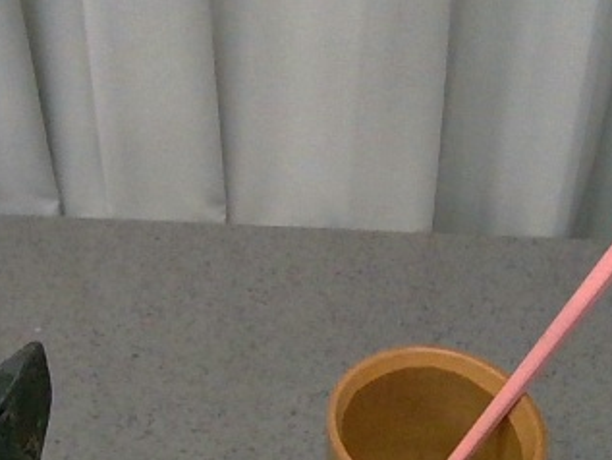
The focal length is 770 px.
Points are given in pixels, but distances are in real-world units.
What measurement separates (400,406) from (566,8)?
0.338 meters

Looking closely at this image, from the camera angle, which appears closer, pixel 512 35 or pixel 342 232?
pixel 512 35

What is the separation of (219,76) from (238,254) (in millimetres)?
138

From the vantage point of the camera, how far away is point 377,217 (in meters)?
0.625

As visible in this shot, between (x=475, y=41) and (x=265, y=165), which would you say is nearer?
(x=475, y=41)

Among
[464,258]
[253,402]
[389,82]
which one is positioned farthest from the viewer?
[464,258]

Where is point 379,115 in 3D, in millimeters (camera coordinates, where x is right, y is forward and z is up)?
(54, 572, 86)

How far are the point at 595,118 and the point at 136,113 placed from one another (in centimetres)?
35.5

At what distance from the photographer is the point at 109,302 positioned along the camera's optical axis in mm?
550

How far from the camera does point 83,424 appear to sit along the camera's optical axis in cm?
45.7

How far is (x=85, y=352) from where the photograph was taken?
507 mm

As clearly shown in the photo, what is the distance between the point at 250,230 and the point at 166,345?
14.3cm

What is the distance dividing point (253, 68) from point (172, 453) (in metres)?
0.289

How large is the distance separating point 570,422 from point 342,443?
0.230 m

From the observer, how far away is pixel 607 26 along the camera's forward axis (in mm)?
549

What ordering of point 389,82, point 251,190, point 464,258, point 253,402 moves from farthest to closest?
1. point 251,190
2. point 464,258
3. point 389,82
4. point 253,402

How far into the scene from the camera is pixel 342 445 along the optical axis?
0.939 feet

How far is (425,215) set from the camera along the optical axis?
0.635 metres

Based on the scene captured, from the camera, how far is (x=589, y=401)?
47.9cm

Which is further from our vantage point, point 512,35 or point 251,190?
point 251,190

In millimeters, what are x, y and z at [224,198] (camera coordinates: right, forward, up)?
(-68, 641, 27)

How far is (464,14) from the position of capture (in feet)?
1.890

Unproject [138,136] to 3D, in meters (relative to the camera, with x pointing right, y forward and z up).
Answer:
(-0.130, 0.590, 0.073)
